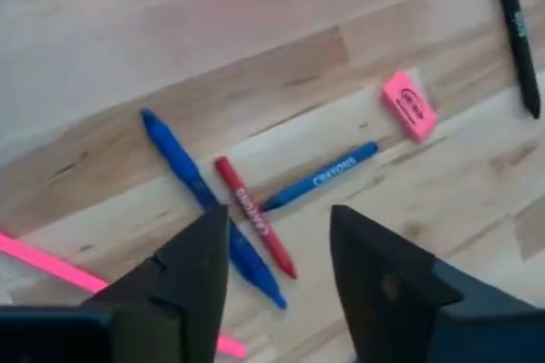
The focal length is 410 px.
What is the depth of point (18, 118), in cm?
20.4
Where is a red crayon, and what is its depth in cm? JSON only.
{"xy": [255, 215], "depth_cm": 24.5}
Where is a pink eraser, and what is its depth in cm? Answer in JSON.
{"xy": [410, 103], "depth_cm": 27.9}
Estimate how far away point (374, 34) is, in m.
0.271
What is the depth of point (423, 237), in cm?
28.9
